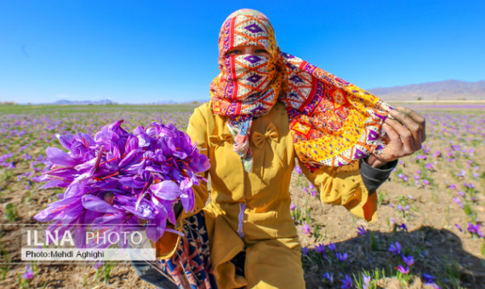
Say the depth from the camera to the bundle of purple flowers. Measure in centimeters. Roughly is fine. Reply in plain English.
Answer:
Judging by eye, the bundle of purple flowers is 49cm from the camera.
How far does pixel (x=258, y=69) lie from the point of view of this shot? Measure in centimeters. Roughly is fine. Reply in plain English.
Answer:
From the viewpoint of this photo, pixel (x=258, y=69) is 83cm away.
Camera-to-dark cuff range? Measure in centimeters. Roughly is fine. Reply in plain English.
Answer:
Seen from the camera, the dark cuff lies at a depth of 77cm.
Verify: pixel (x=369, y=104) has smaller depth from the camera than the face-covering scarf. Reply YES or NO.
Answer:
YES
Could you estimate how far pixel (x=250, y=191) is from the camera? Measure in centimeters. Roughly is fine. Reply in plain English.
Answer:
Along the camera's viewing axis, pixel (x=250, y=191) is 85cm out.
